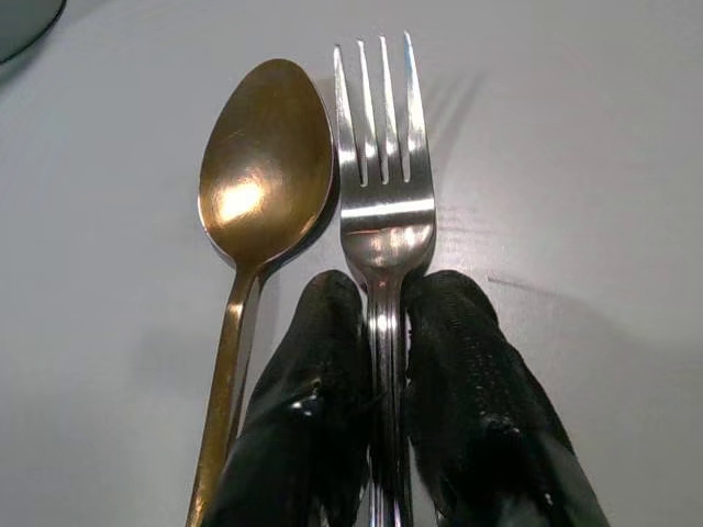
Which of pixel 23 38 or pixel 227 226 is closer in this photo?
pixel 227 226

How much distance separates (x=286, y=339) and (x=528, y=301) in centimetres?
5.8

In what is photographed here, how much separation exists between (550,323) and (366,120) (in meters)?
0.069

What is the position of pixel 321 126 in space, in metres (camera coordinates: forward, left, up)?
(0.123, 0.008, 0.037)

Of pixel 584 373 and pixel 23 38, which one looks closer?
pixel 584 373

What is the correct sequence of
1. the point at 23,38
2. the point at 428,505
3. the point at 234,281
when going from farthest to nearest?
the point at 23,38 → the point at 234,281 → the point at 428,505

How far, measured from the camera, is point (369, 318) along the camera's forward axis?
0.315 feet

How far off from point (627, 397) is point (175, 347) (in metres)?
0.110

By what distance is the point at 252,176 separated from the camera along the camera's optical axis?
0.123 m

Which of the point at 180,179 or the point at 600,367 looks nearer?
the point at 600,367

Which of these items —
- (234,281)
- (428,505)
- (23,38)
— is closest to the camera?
(428,505)

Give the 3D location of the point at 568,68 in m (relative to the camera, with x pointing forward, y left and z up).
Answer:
(0.129, -0.064, 0.056)

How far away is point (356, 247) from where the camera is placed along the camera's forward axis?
106 mm

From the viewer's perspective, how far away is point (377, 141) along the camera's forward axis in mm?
116

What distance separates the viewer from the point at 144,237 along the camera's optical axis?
142mm

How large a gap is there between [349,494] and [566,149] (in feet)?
0.328

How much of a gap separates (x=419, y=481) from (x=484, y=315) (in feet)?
0.115

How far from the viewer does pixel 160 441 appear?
0.370 feet

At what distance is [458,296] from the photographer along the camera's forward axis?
8.4 centimetres

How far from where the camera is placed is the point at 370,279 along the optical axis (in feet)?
0.332

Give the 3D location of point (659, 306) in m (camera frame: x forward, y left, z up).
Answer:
(0.098, -0.068, -0.010)

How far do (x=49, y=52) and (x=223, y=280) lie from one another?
7.04 inches

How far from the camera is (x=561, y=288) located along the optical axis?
0.104m
